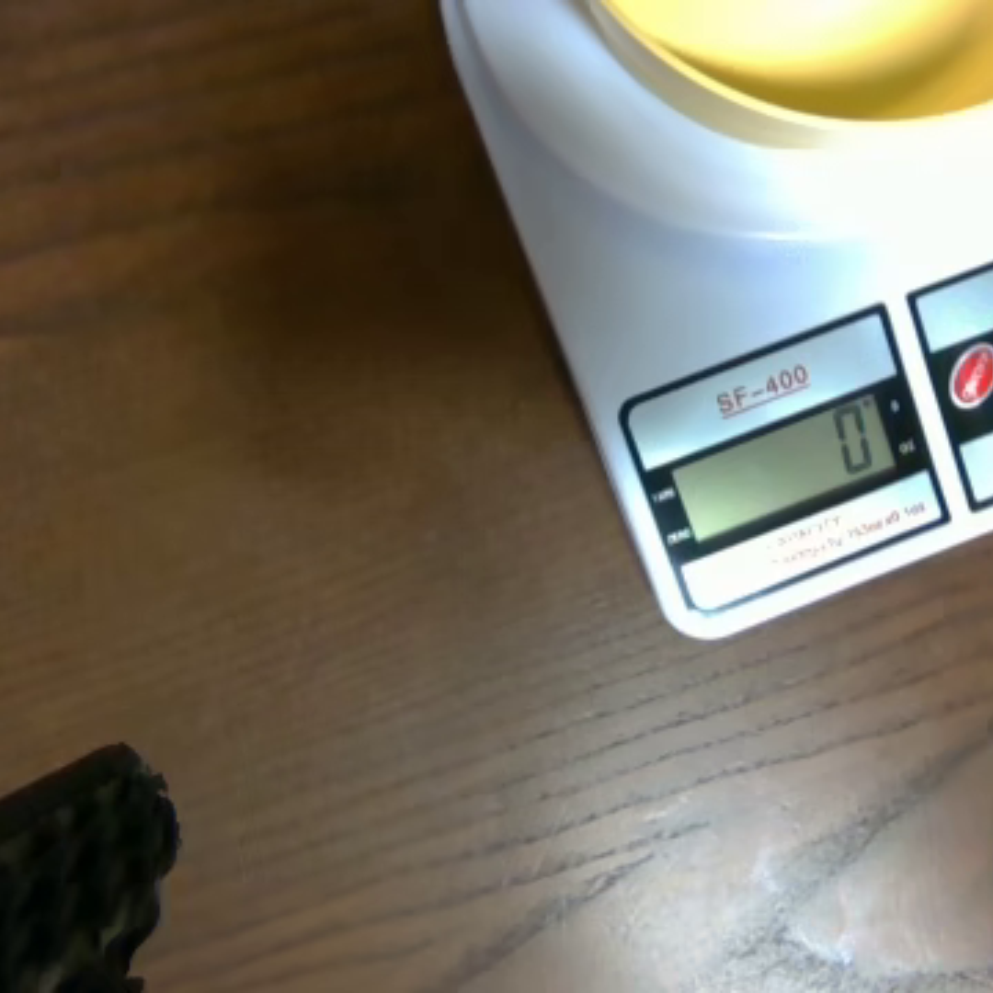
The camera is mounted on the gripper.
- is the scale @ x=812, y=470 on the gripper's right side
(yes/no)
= yes
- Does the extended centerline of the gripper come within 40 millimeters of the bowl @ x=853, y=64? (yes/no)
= no
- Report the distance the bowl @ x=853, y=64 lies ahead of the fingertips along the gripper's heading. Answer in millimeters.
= 138
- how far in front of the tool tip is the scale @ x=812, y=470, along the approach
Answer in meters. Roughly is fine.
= 0.12
